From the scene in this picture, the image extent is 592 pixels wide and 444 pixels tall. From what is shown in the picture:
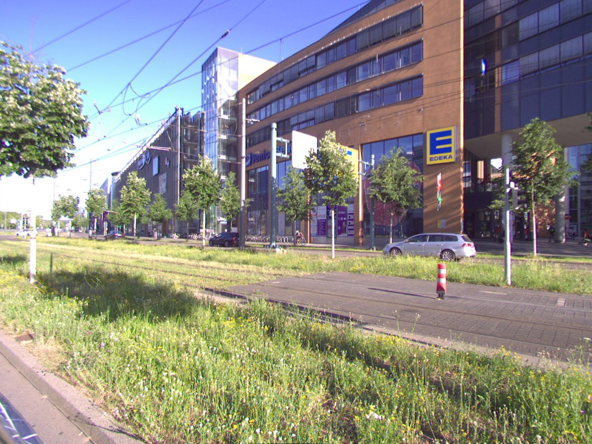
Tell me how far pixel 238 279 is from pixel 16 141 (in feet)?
23.5

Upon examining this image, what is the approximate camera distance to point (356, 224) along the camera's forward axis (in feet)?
127

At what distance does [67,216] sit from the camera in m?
48.2

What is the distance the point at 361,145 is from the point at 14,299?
35468 mm

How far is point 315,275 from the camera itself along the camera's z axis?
43.9ft

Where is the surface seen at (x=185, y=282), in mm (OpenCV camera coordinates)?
(-3552, 1879, 11811)

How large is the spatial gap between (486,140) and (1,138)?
120ft

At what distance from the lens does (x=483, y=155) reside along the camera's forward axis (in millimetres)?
41832

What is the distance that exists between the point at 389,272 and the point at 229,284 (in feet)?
19.3

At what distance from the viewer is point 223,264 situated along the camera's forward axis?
18597mm

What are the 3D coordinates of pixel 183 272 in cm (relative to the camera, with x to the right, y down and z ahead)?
(-454, 197, 1491)

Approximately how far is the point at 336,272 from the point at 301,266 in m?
1.63

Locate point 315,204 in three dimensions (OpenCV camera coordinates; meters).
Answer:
(1.92, -1.64, 36.19)

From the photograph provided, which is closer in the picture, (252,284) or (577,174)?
(252,284)

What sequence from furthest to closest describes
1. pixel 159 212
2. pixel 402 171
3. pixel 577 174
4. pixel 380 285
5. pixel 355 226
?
pixel 159 212, pixel 355 226, pixel 402 171, pixel 577 174, pixel 380 285

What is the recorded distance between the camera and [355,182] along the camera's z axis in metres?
17.4

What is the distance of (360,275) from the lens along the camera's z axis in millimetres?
13675

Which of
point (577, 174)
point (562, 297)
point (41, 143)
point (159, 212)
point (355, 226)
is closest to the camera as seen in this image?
point (41, 143)

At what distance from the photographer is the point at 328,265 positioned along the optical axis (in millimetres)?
15409

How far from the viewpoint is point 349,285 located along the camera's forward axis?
11.0m

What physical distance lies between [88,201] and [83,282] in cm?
3496

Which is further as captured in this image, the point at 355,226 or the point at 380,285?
the point at 355,226

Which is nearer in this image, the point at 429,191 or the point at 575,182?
the point at 575,182
